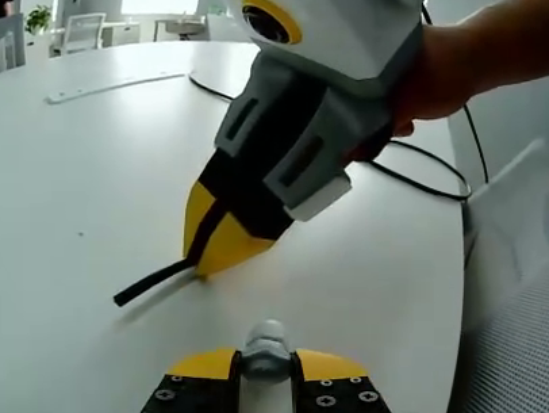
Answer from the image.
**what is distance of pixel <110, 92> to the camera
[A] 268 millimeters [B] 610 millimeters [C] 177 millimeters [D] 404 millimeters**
[D]

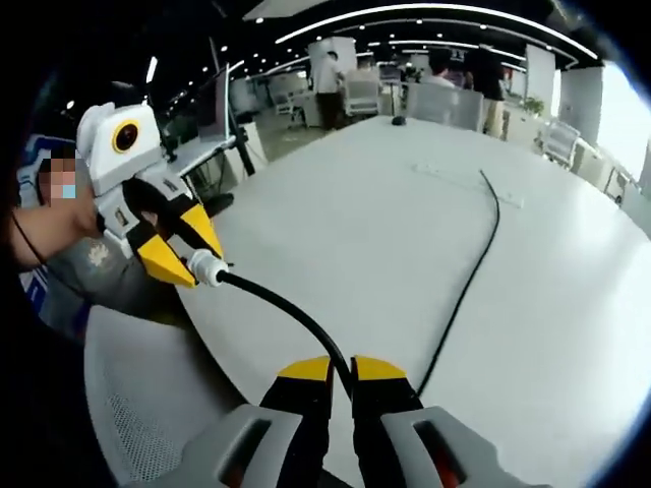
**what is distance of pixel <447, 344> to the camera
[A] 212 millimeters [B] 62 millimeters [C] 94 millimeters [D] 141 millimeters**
[A]

